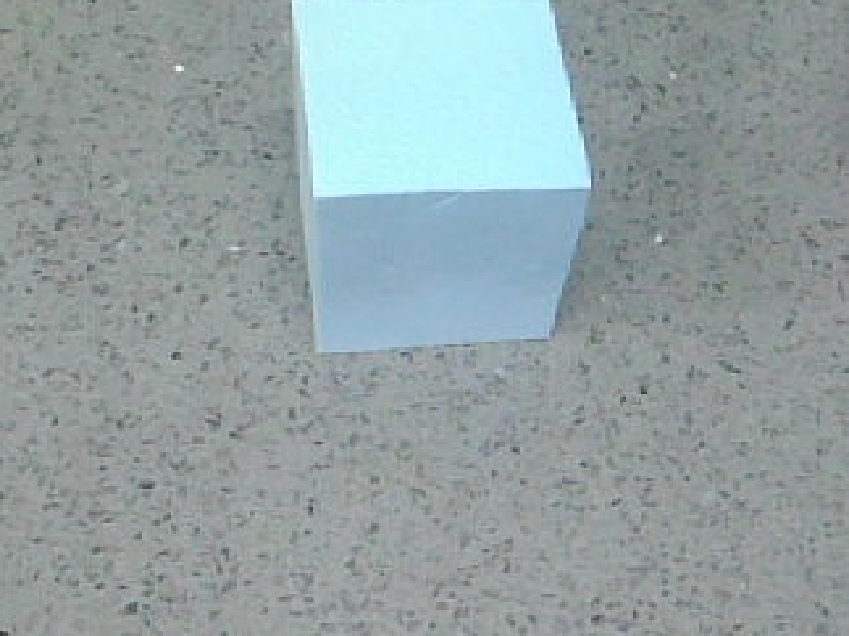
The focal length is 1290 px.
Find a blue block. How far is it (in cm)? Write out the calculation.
Pixel: (440, 143)
Opposite edges: (300, 176), (584, 159)
Apparent size = sqrt((584 - 300)**2 + (176 - 159)**2) = 285 px
Actual size ~ 6.1 cm
Distance = focal length * actual size / apparent size = 1290 * 6.1 / 285 = 27.6 cm
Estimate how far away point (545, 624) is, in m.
0.290
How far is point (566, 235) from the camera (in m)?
0.290
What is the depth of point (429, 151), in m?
0.276
